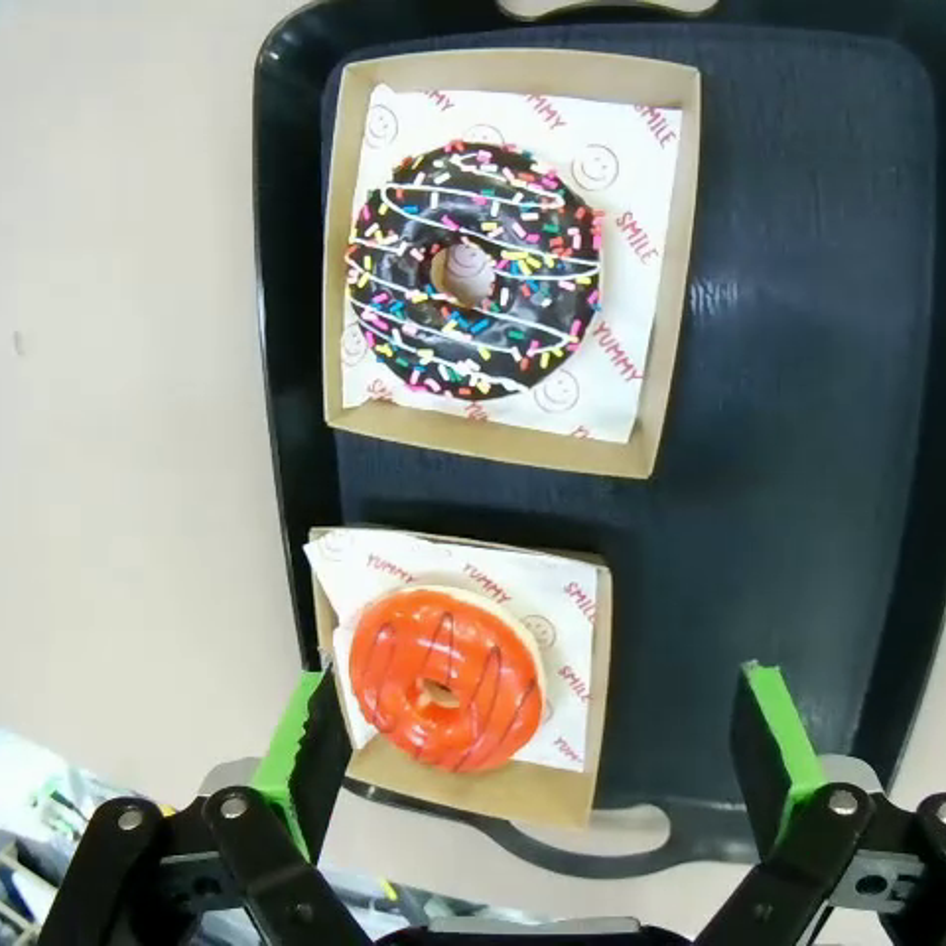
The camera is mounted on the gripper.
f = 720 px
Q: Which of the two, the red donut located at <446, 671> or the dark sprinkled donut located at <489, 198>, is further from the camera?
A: the red donut
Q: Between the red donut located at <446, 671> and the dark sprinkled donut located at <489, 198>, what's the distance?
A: 190 millimeters
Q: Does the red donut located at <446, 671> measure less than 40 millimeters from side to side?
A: no
